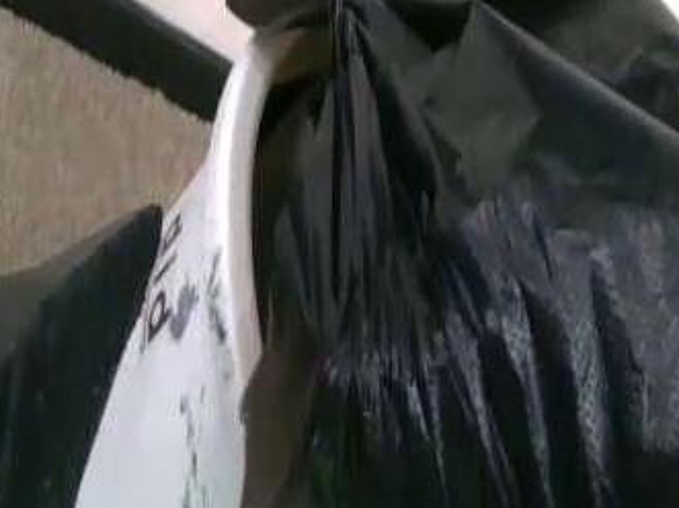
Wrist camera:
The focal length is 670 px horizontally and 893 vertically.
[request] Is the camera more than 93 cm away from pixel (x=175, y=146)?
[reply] nope
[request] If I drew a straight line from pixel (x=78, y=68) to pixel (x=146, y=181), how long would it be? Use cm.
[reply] about 8.2 cm
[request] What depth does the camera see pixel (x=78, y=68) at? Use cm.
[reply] about 51.6 cm
